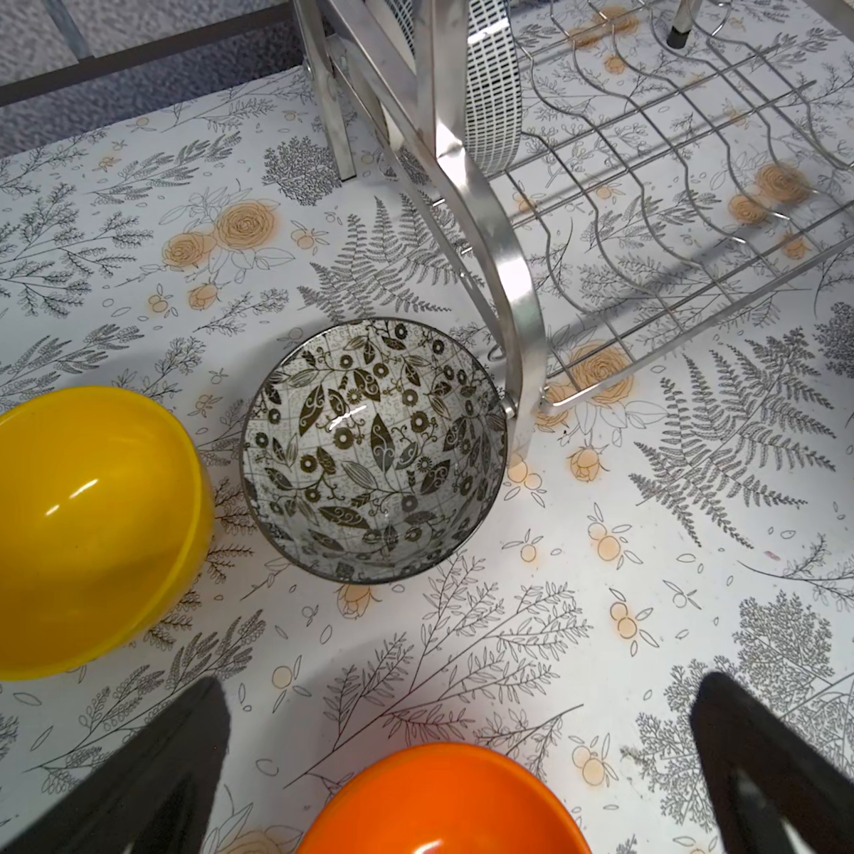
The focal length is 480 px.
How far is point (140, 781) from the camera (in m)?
0.074
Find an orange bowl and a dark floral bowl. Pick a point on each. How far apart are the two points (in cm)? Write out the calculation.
Orange bowl: at (445, 798), depth ≈ 19.1 cm
Dark floral bowl: at (374, 431), depth ≈ 26.4 cm
Difference across the image ≈ 14.2 cm
Depth difference = 26.4 − 19.1 = 7.3 cm
Distance = √(difference across the image² + depth difference²) = √(14.2² + 7.3²) = 16.0 cm
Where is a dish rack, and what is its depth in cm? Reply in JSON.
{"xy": [593, 238], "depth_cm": 33.6}
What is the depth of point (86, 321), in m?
0.297
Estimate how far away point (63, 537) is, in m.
0.230
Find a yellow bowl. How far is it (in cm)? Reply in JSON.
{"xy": [61, 531], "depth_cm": 23.1}
